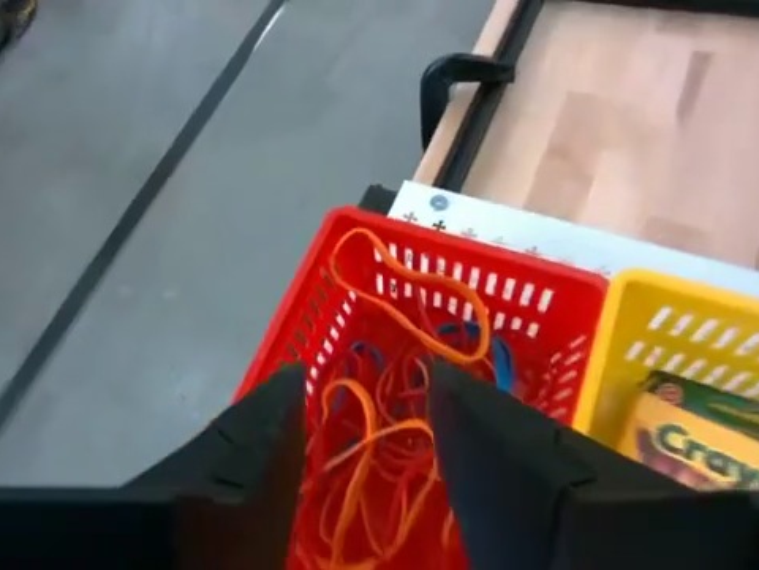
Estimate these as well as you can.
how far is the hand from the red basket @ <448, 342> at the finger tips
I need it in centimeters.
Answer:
roughly 12.4 cm
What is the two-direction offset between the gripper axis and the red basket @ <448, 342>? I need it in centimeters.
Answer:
right by 4.4 cm / down by 4.3 cm
